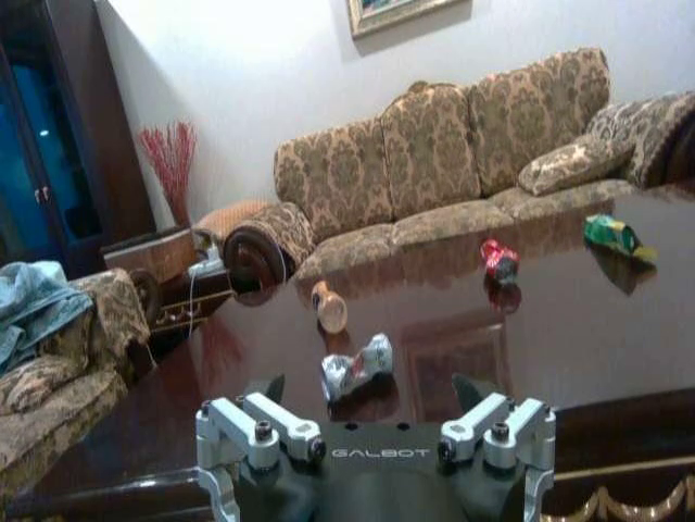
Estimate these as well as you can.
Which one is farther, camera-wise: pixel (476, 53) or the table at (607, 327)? Pixel (476, 53) is the more distant one.
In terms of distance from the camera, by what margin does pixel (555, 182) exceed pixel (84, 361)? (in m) By about 0.37 m.
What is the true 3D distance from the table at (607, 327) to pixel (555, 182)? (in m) Straight line: 1.26 m.
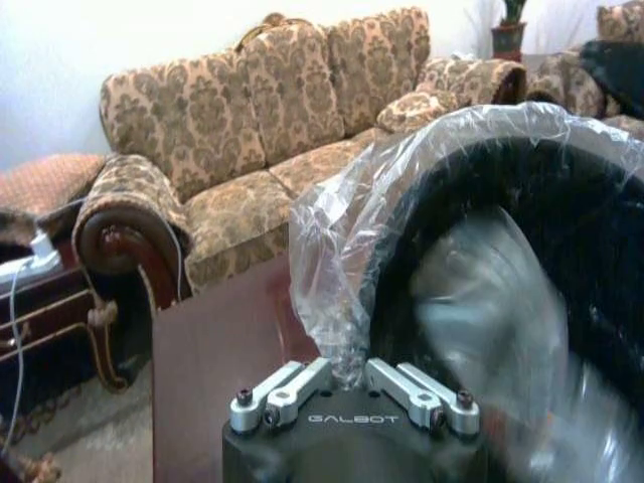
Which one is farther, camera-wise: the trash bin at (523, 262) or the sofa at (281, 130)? The sofa is the more distant one.
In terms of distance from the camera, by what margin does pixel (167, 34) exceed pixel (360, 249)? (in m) By about 1.67 m.
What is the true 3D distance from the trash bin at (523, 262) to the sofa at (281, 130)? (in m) Straight line: 1.81 m.
